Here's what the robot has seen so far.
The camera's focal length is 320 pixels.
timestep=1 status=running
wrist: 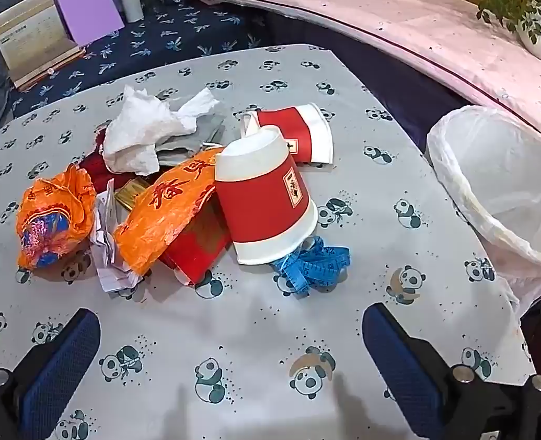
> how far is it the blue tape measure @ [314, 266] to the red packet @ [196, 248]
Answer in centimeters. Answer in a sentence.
The Euclidean distance from the blue tape measure @ [314, 266] to the red packet @ [196, 248] measures 9.1 centimeters.
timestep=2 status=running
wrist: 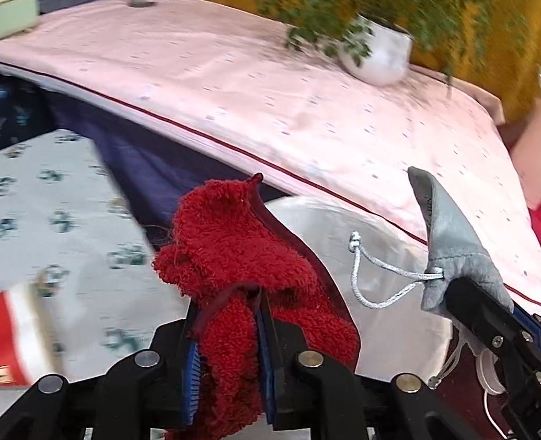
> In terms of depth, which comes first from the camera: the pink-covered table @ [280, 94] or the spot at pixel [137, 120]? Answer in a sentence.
Depth-wise, of the pink-covered table @ [280, 94] and the spot at pixel [137, 120], the nearer is the spot at pixel [137, 120].
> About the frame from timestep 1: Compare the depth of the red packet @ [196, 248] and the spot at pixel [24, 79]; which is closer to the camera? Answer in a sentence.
Between the red packet @ [196, 248] and the spot at pixel [24, 79], the lens is nearest to the red packet @ [196, 248].
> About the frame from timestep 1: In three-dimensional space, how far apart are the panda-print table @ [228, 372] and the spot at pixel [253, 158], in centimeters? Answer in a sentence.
The distance from the panda-print table @ [228, 372] to the spot at pixel [253, 158] is 15.0 centimeters.
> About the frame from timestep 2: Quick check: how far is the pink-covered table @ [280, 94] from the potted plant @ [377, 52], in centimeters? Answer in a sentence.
The pink-covered table @ [280, 94] and the potted plant @ [377, 52] sit about 25.7 centimeters from each other.
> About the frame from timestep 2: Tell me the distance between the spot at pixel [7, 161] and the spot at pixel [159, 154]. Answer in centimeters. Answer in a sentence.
From the spot at pixel [7, 161] to the spot at pixel [159, 154] it is 35.3 centimeters.
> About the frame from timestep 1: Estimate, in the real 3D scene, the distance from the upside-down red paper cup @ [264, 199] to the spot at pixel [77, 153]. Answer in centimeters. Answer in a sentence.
The upside-down red paper cup @ [264, 199] and the spot at pixel [77, 153] are 30.3 centimeters apart.
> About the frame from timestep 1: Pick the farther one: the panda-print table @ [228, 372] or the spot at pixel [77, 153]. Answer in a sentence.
In terms of distance to the camera, between the panda-print table @ [228, 372] and the spot at pixel [77, 153] the larger belongs to the spot at pixel [77, 153].
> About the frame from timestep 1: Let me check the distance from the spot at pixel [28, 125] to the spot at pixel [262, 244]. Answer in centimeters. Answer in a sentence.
The distance of the spot at pixel [28, 125] from the spot at pixel [262, 244] is about 51.8 centimeters.
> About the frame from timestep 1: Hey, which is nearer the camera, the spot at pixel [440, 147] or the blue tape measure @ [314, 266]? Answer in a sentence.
Between the blue tape measure @ [314, 266] and the spot at pixel [440, 147], the nearer to the camera turns out to be the blue tape measure @ [314, 266].
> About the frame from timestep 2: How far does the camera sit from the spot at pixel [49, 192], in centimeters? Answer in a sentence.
The distance from the camera to the spot at pixel [49, 192] comes out to 30.0 centimeters.
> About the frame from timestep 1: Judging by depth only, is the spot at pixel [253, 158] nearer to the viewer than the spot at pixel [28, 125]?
Yes
